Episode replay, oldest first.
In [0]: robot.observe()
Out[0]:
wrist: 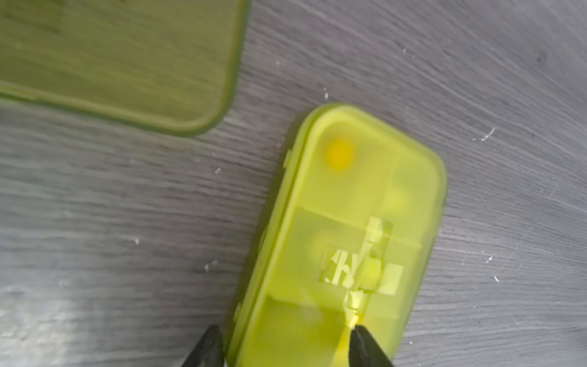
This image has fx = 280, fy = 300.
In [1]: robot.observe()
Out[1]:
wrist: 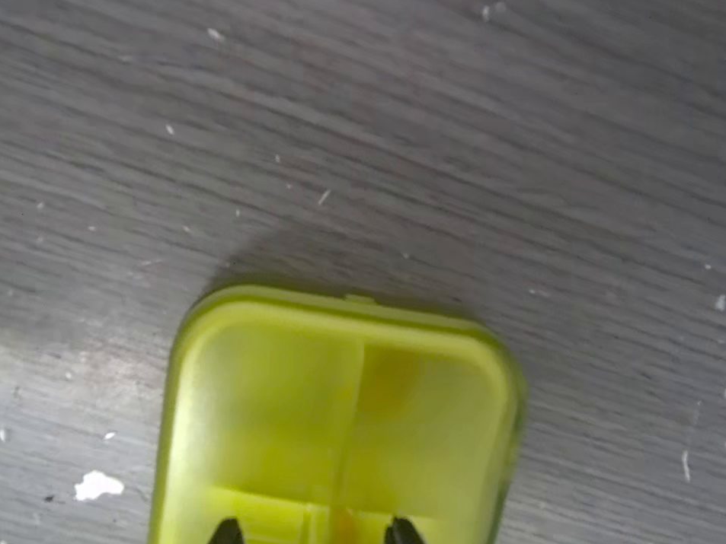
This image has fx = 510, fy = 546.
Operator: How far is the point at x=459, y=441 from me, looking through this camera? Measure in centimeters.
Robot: 10.8 cm.
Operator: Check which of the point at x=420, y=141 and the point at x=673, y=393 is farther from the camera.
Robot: The point at x=673, y=393.
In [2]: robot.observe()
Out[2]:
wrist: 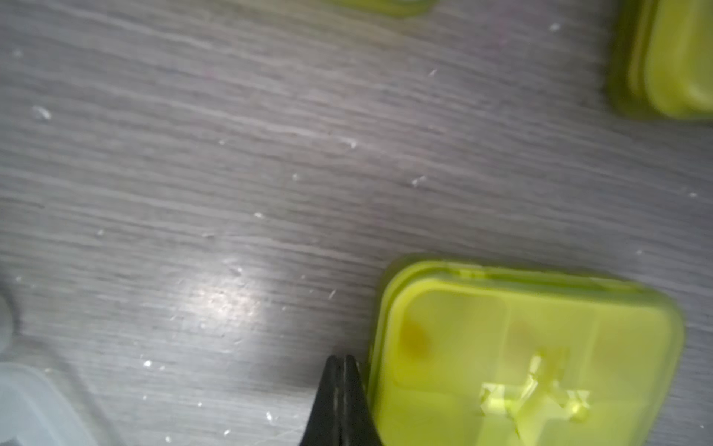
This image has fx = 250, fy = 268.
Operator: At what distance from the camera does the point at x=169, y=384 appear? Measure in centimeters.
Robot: 9.4 cm.
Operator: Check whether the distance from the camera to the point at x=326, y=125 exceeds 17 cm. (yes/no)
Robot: No.
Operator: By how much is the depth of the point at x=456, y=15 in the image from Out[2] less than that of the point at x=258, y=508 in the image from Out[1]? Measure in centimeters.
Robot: 3.3 cm.
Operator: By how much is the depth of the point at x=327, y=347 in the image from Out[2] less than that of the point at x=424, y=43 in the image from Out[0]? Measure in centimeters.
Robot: 2.3 cm.
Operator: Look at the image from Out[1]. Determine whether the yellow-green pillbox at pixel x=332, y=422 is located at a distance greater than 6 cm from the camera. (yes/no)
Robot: Yes.
